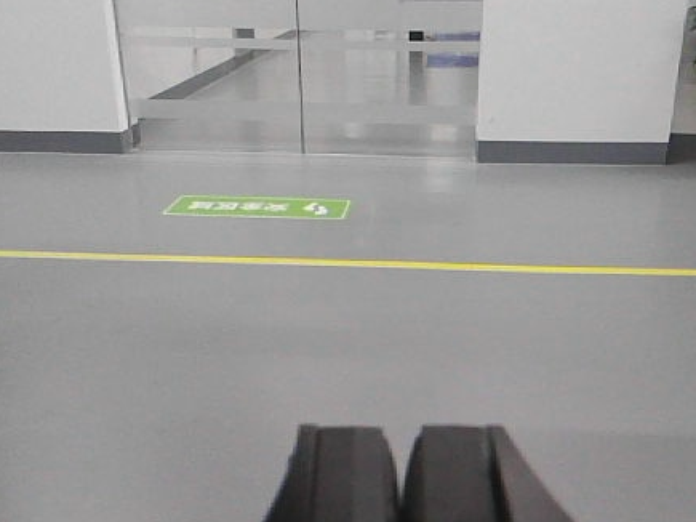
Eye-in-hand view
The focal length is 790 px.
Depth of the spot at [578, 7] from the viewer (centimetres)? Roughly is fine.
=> About 373 cm
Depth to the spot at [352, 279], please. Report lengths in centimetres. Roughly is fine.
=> About 260 cm
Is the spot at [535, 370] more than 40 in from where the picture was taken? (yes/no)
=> Yes
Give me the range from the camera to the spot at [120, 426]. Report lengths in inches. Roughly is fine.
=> About 72 in
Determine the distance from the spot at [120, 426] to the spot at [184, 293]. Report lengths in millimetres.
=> About 745 mm
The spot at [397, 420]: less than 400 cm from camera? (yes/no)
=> Yes
